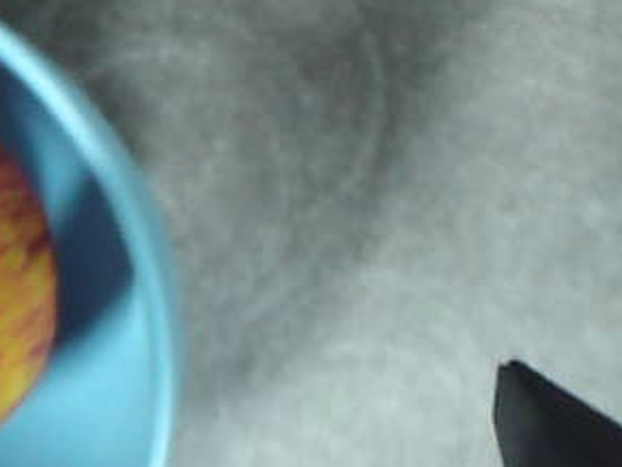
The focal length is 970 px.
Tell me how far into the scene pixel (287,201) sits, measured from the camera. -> 0.182 meters
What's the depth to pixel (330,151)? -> 0.179 meters
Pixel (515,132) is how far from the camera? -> 0.175 meters
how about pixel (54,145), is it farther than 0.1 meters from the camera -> Yes
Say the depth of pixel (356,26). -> 0.175 meters
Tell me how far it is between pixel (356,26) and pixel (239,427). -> 0.079 meters
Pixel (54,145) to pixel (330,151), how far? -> 0.052 meters
